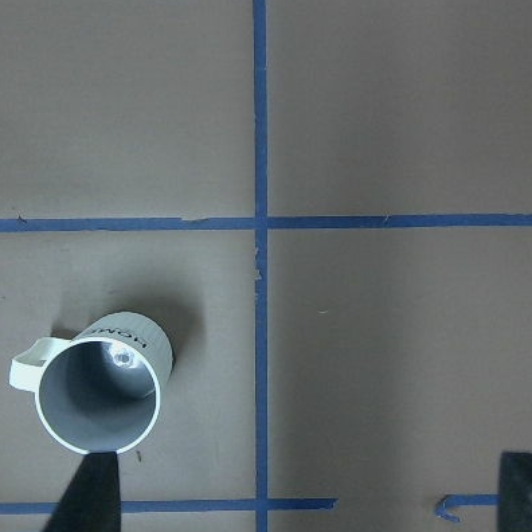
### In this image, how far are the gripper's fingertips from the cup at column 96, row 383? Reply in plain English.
The distance from the fingertips to the cup at column 96, row 383 is 0.380 metres.

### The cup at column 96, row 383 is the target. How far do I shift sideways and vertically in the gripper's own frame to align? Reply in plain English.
The in-plane displacement from the gripper axis to the cup at column 96, row 383 amounts to 0.146 metres to the left and 0.095 metres down.

